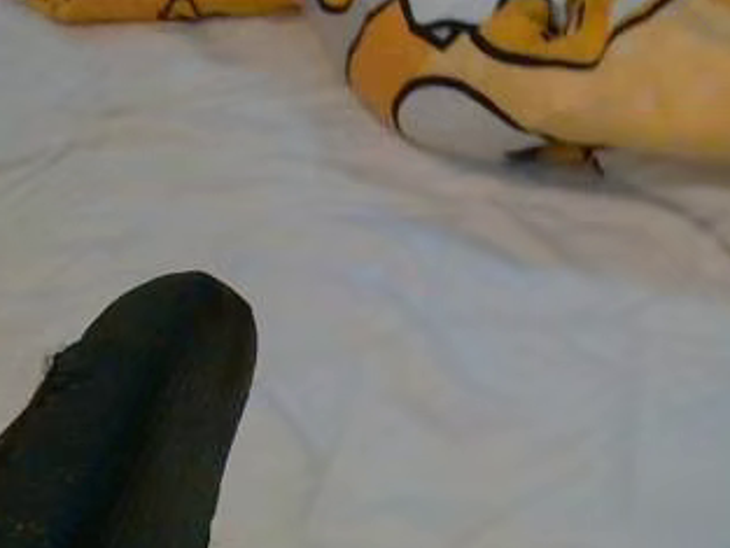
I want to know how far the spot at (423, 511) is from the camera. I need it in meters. Estimated at 0.351 meters.
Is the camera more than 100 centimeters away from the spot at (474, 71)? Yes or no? no
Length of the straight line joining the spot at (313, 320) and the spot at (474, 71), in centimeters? Roughly 13.8 centimeters.
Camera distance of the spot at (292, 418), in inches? I'd estimate 16.1 inches.
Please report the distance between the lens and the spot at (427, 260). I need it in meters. Somewhere near 0.452 meters.
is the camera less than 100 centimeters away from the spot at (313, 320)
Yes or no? yes
